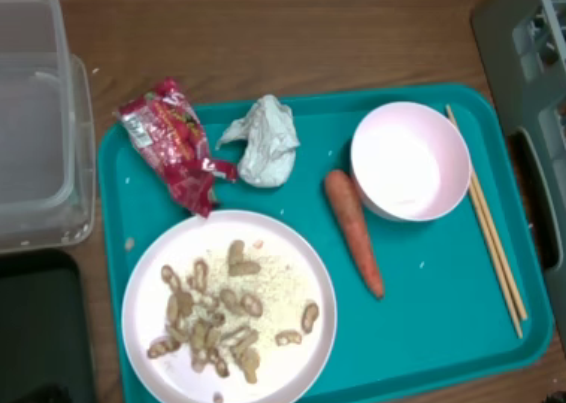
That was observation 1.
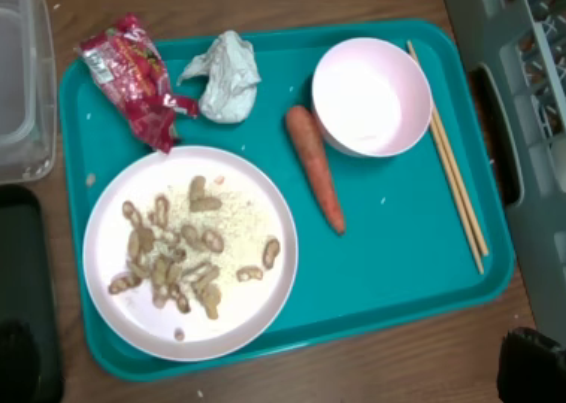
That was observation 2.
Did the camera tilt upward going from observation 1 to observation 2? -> no
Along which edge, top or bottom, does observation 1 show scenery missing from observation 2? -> top
